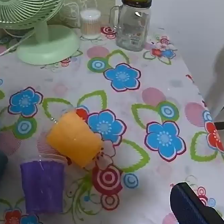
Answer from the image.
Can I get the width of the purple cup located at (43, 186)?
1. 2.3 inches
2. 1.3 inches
1

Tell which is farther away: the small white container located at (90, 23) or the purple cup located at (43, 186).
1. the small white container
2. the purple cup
1

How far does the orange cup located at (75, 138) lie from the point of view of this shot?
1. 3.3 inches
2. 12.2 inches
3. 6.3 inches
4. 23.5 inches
2

